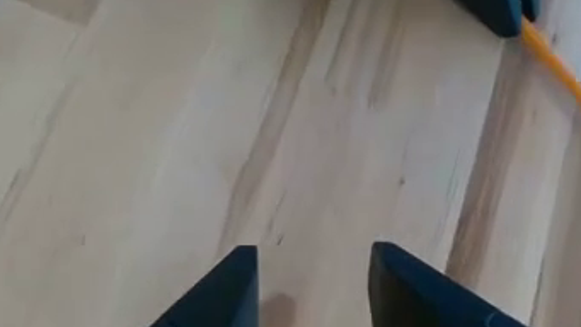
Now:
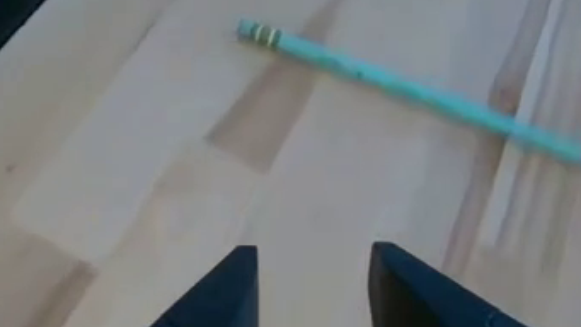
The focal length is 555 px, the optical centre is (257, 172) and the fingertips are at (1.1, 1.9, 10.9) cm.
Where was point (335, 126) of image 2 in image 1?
out of view
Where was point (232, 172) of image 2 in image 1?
[48, 30]
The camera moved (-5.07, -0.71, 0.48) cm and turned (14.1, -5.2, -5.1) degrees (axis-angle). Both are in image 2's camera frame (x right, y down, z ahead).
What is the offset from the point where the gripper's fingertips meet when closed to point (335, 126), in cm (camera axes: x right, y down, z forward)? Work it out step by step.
Match in image 1: out of view, so can't triangulate
Depth ≈ 25.2 cm
Right of the camera = (x − centre x) × depth / focal length = (335 − 257) × 25.2 / 555 = 3.5 cm
Down from the camera = (y − centre y) × depth / focal length = (126 − 172) × 25.2 / 555 = -2.1 cm
Offset = (right, down, depth) − fingertips = (3.5, -2.1, 25.2) − (1.1, 1.9, 10.9) = (2.4, -4.0, 14.3) cm
Would the fingertips close on that exact spot? no
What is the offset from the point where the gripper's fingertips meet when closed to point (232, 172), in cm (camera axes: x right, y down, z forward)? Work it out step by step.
Match in image 1: (48, 30)
Lens distortion: small
Corrected for the turn = (48, 30) rotated by (-14.1, 5.2, 5.1) degrees = (117, 157)
Shift in x = 117 − 232 = -115 px
Pixels from centre = 117 − 257 = -140 px
Depth = (focal length × move right − pixels from centre × move ahead) / shift = (555 × (-5.07) − (-140) × 0.48) / (-115) = (-2813.85 − (-67.2)) / (-115) = -2746.65 / (-115) = 23.9 cm
Right of the camera = (x − centre x) × depth / focal length = (232 − 257) × 23.9 / 555 = -1.1 cm
Down from the camera = (y − centre y) × depth / focal length = (172 − 172) × 23.9 / 555 = 0.0 cm
Offset = (right, down, depth) − fingertips = (-1.1, 0.0, 23.9) − (1.1, 1.9, 10.9) = (-2.2, -1.9, 13.0) cm
Would the fingertips close on that exact spot? no
